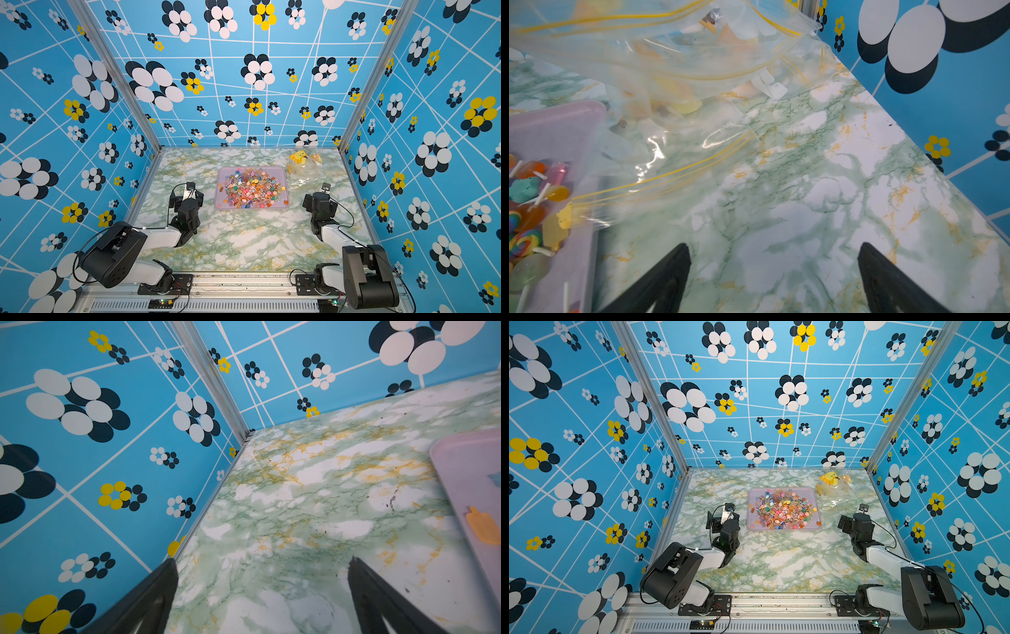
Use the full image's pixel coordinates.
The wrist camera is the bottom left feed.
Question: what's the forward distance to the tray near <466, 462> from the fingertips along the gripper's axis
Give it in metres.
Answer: About 0.126m.

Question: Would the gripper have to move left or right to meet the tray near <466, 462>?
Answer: Right.

